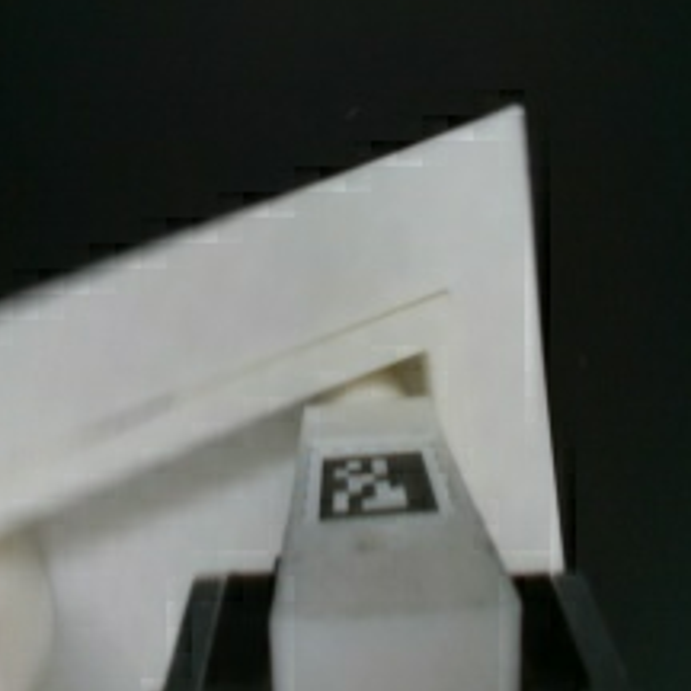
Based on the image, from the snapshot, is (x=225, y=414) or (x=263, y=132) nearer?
(x=225, y=414)

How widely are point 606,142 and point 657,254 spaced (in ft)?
0.082

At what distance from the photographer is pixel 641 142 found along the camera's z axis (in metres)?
0.147

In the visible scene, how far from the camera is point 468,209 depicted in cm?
12.2

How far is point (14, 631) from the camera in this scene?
0.458 feet

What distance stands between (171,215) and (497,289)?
0.093m

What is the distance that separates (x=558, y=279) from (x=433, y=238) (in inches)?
2.00

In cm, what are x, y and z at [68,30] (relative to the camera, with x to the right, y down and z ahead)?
(-7.9, -5.1, 14.5)

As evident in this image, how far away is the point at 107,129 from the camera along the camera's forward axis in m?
0.148

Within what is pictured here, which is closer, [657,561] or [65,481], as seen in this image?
[65,481]

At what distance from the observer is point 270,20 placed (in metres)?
0.144

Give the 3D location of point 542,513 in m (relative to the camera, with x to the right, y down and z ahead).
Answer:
(0.050, 0.024, 0.129)

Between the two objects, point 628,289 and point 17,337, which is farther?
point 628,289

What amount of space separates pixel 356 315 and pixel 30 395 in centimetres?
8.3

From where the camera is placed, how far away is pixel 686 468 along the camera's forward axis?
0.156m

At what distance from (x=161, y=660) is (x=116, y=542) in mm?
25

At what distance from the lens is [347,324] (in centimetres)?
12.5

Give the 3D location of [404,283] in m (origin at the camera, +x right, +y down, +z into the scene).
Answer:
(0.015, -0.009, 0.124)

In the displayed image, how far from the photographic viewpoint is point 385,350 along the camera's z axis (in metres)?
0.126

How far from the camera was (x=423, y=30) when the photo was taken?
0.144m
